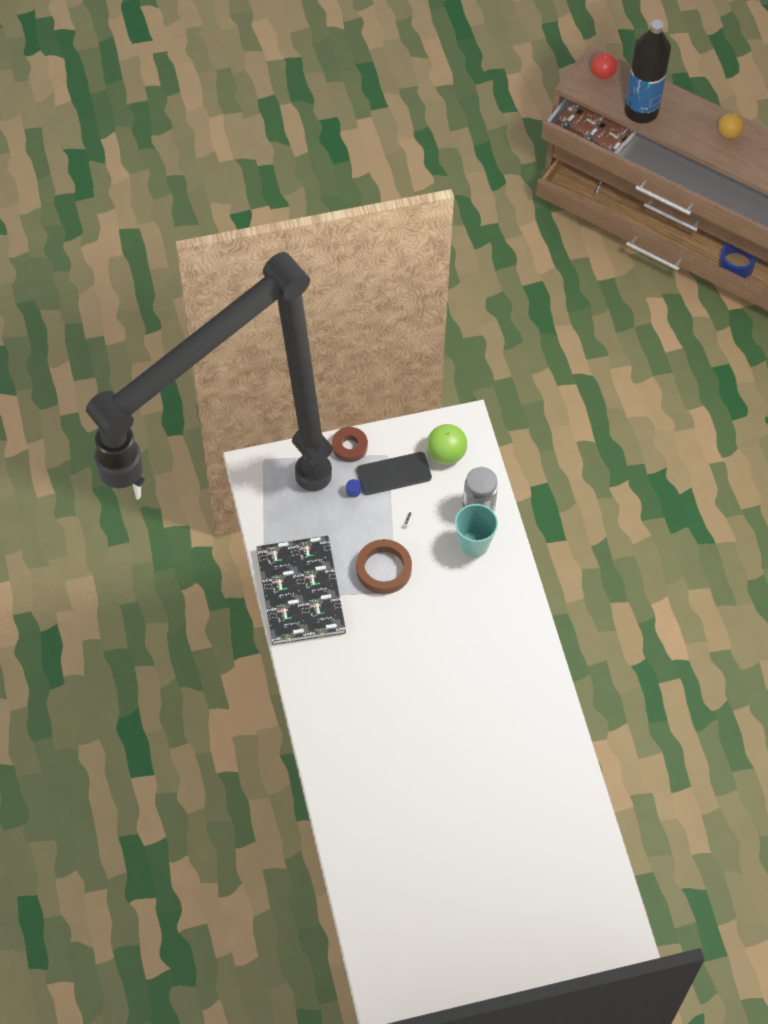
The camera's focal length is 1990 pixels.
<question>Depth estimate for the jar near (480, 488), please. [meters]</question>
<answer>3.82</answer>
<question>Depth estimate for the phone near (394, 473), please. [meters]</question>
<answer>3.95</answer>
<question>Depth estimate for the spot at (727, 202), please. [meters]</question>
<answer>5.02</answer>
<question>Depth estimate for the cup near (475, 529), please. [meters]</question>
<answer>3.89</answer>
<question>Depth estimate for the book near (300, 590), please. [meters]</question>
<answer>3.81</answer>
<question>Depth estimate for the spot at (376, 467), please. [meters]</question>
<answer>3.96</answer>
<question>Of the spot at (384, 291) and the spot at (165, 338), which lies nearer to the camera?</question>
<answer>spot at (384, 291)</answer>
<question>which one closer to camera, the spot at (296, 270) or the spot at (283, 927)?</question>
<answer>spot at (296, 270)</answer>
